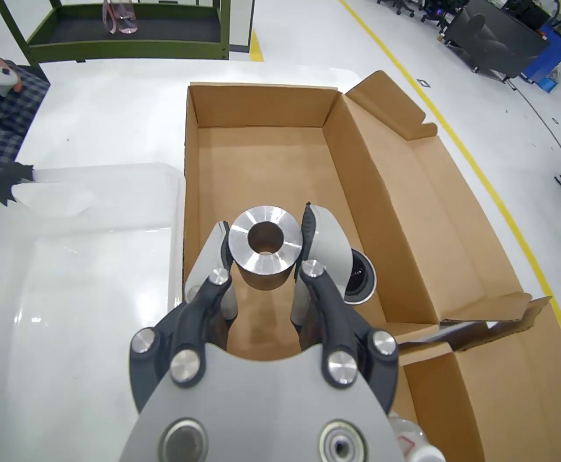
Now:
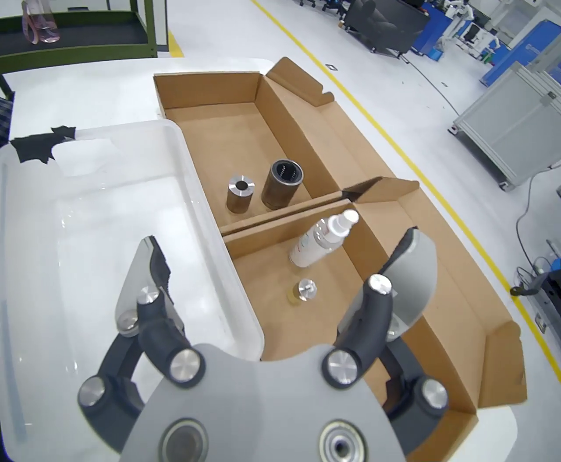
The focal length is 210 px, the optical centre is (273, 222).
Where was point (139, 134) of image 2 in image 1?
[124, 180]
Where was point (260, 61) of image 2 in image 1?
[342, 72]
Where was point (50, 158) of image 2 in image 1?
[9, 200]
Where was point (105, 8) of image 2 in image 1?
[194, 2]
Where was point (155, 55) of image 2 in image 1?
[226, 56]
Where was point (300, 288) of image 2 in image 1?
out of view
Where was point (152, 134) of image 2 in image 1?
[145, 181]
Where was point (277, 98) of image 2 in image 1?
[356, 130]
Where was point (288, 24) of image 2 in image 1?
[380, 33]
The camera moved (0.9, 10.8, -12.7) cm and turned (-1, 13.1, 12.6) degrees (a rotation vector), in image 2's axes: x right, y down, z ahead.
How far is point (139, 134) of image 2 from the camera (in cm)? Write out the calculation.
Same point in image 1: (124, 180)
Lens distortion: small
With the camera's turn undone = (124, 180) rotated by (1, -13.1, -12.6) degrees = (28, 214)
Disparity in x = 28 − 139 = -111 px
Pixels from centre = 28 − 273 = -245 px
Depth = (focal length × move right − pixels from centre × move ahead) / disparity = (210 × 0.9 − (-245) × (-12.7)) / (-111) = (189 − 3111.5) / (-111) = -2922.5 / (-111) = 26.3 cm
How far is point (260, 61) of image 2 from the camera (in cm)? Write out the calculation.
Same point in image 1: (342, 72)
Lens distortion: too large to triangulate
Depth ≈ 57.2 cm
